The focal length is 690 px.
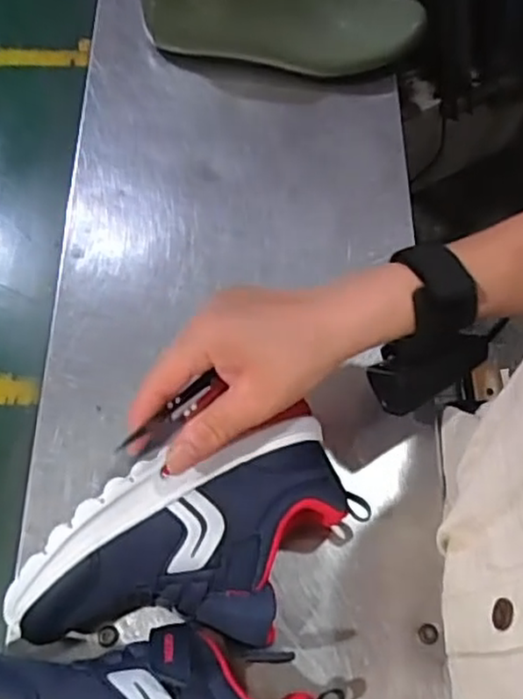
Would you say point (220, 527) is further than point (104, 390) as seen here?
No

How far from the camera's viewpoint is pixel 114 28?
1.975ft

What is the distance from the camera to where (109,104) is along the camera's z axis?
0.579 m

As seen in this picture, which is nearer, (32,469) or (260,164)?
(32,469)

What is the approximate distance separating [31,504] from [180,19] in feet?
1.310

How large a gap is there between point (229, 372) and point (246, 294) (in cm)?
4.4

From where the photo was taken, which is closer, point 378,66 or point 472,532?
point 472,532

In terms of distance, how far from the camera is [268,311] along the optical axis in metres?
0.360

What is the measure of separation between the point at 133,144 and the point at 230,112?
8.6 cm

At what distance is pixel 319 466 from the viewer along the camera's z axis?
0.398 m

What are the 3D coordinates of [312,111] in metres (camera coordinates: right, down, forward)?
(0.045, -0.203, 0.587)

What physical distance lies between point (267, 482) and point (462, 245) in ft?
0.558

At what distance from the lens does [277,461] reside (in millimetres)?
387

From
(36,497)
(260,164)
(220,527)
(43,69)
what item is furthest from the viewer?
(43,69)

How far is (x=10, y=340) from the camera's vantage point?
51.0 cm

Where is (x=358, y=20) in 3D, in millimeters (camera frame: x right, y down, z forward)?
(81, -273, 571)

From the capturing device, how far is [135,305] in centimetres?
50.9

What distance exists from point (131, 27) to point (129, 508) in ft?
1.458

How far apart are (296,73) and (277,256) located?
0.179 metres

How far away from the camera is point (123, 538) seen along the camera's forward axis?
356 mm

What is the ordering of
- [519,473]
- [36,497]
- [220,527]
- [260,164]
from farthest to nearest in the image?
[260,164], [36,497], [220,527], [519,473]

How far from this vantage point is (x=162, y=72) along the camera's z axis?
602 millimetres

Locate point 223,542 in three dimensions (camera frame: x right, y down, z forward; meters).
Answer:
(-0.020, 0.103, 0.367)
